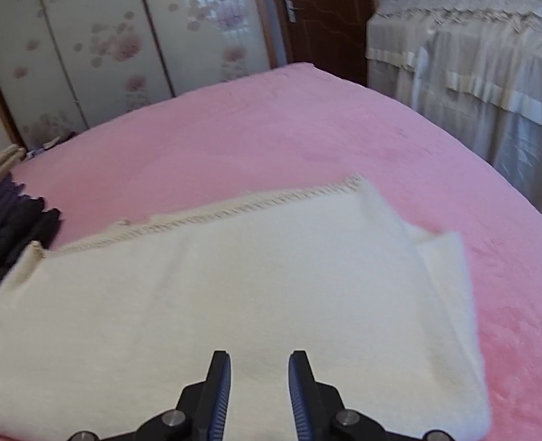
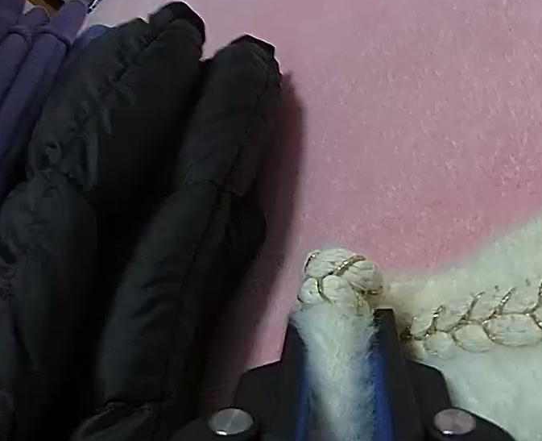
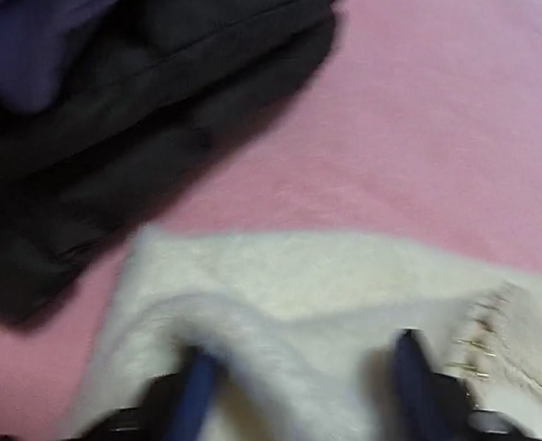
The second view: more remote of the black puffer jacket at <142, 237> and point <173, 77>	point <173, 77>
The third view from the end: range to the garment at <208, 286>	28.4 cm
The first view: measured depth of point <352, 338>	21.4 cm
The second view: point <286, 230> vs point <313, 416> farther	point <286, 230>
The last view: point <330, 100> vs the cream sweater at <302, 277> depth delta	8.6 cm
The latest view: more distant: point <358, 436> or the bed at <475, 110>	the bed at <475, 110>
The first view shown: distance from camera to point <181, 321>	25.5 cm
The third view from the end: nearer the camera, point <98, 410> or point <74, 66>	point <98, 410>
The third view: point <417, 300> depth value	18.1 cm
